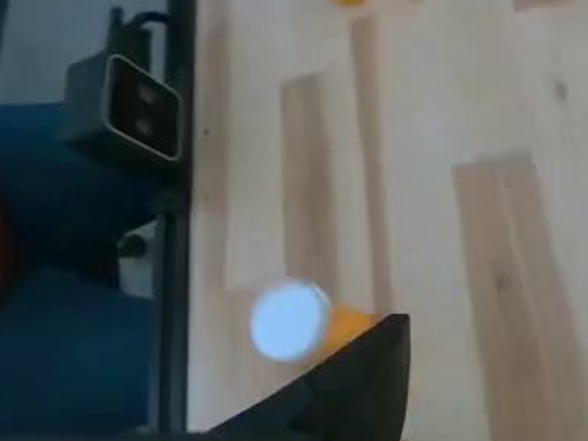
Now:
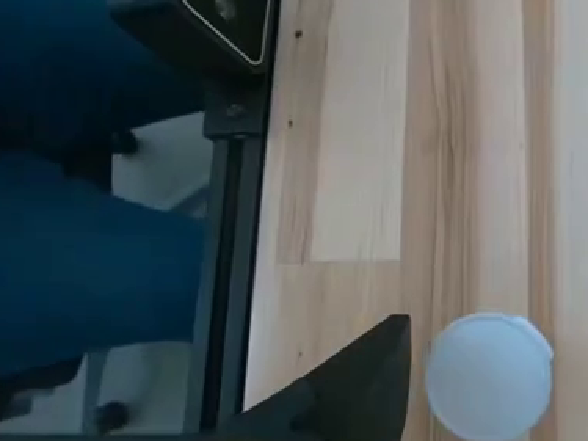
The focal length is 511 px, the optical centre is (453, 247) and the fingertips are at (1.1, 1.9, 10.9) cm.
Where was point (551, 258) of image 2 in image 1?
[386, 258]
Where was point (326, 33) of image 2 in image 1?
[225, 129]
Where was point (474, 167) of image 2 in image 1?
[331, 205]
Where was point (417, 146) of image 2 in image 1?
[292, 198]
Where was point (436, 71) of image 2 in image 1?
[301, 143]
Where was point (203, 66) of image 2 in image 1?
[139, 169]
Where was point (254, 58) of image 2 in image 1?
[172, 156]
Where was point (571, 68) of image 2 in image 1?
[390, 124]
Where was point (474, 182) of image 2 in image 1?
[331, 216]
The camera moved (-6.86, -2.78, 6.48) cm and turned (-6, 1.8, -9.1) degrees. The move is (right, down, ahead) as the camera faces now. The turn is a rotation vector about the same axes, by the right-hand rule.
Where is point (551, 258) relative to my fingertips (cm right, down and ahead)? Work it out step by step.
Same point in image 1: (386, 258)
Lens distortion: small
Without the rotation = (386, 258) rotated by (6, -1.8, 9.1) degrees = (373, 192)
Disparity in x = 373 - 551 = -178 px
Pixels from centre = 373 - 453 = -80 px
Depth = (focal length * move right - pixels from centre * move ahead) / disparity = (511 * (-6.86) - (-80) * 6.48) / (-178) = (-3505.46 - (-518.4)) / (-178) = -2987.06 / (-178) = 16.8 cm
Right of the camera = (x - centre x) * depth / focal length = (551 - 453) * 16.8 / 511 = 3.2 cm
Down from the camera = (y - centre y) * depth / focal length = (258 - 247) * 16.8 / 511 = 0.4 cm
Offset = (right, down, depth) - fingertips = (3.2, 0.4, 16.8) - (1.1, 1.9, 10.9) = (2.1, -1.5, 5.9) cm
Would the fingertips close on that exact spot? no
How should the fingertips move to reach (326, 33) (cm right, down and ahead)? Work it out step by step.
Same point in image 1: (225, 129)
Lens distortion: small
Without the rotation = (225, 129) rotated by (6, -1.8, 9.1) degrees = (224, 31)
Disparity in x = 224 - 326 = -102 px
Pixels from centre = 224 - 453 = -229 px
Depth = (focal length * move right - pixels from centre * move ahead) / disparity = (511 * (-6.86) - (-229) * 6.48) / (-102) = (-3505.46 - (-1483.92)) / (-102) = -2021.54 / (-102) = 19.8 cm
Right of the camera = (x - centre x) * depth / focal length = (326 - 453) * 19.8 / 511 = -4.9 cm
Down from the camera = (y - centre y) * depth / focal length = (33 - 247) * 19.8 / 511 = -8.3 cm
Offset = (right, down, depth) - fingertips = (-4.9, -8.3, 19.8) - (1.1, 1.9, 10.9) = (-6.0, -10.2, 8.9) cm
Would the fingertips close on that exact spot? no
